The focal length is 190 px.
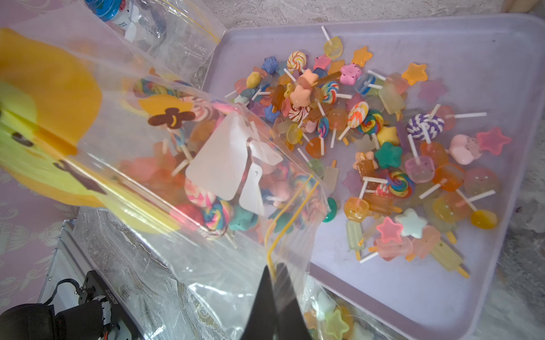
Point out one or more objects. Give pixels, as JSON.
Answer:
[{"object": "bag", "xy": [148, 176]}]

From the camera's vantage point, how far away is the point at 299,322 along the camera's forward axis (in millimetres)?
61

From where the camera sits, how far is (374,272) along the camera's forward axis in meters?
0.18

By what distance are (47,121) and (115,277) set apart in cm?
42.5

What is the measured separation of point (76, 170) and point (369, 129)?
0.22 m

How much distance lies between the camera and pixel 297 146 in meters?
0.24

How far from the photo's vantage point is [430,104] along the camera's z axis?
182mm

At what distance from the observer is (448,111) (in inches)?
6.71

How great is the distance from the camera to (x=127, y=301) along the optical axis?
1.149 ft

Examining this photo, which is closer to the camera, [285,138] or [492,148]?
[492,148]

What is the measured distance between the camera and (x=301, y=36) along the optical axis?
262 millimetres

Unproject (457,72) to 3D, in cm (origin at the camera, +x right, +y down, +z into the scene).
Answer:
(17.4, -8.2, 17.9)

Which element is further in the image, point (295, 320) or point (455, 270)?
point (455, 270)

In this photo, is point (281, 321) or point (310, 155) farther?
point (310, 155)

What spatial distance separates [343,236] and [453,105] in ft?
0.51

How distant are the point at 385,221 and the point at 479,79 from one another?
0.15 m

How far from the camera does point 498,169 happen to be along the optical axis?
15.5 cm

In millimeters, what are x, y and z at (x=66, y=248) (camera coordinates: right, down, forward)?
(-530, 198, 491)
